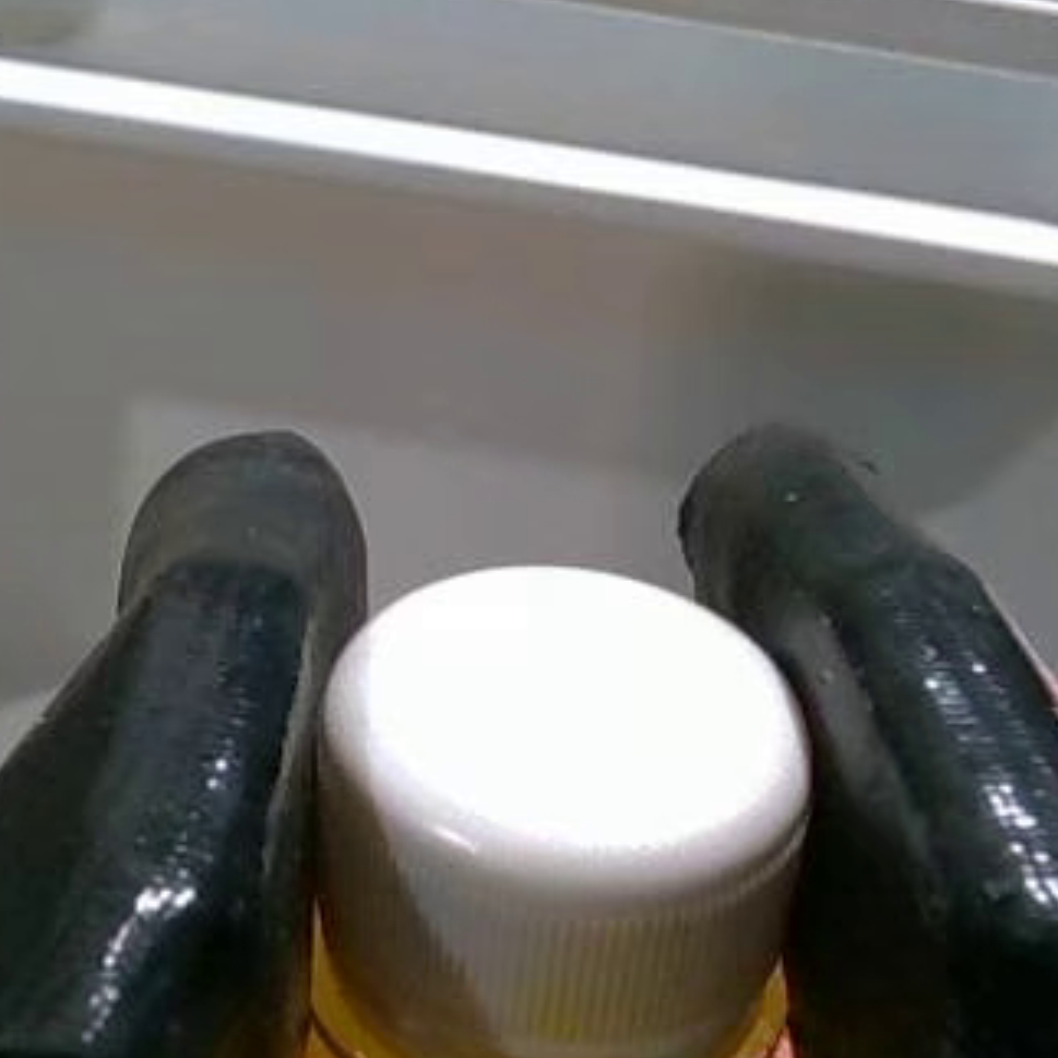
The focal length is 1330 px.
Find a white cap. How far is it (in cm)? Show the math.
Position in the image: (565, 758)
Edges: (323, 798), (792, 876)
Size in pixels = sqrt((792 - 323)**2 + (876 - 798)**2) = 475 px
Real size ~ 2.4 cm
Depth = focal length * real size / size in pixels = 1330 * 2.4 / 475 = 6.7 cm
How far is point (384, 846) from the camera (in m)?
0.07
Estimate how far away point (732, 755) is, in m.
0.07
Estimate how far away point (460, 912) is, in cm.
6.6
